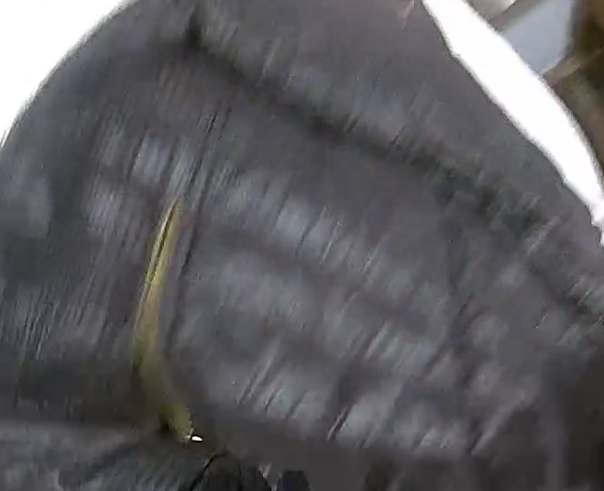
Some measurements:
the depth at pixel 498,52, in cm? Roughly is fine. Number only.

82

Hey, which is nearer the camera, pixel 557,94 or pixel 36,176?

pixel 36,176

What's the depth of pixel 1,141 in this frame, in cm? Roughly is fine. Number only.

19

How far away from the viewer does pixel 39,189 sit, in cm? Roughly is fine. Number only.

18

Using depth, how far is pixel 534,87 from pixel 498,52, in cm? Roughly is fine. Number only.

11

